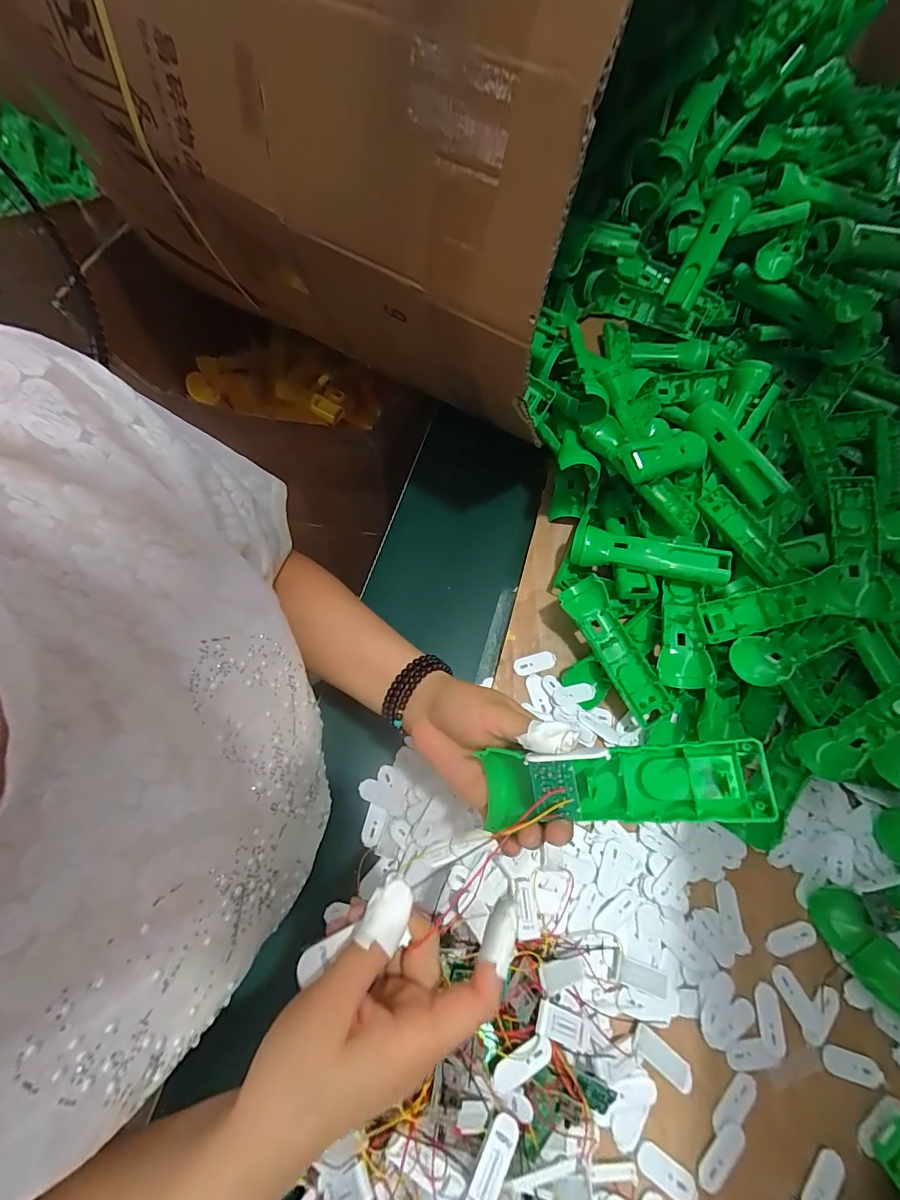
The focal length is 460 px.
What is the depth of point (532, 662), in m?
0.53
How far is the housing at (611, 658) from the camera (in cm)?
49.9
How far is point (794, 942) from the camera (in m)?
0.43
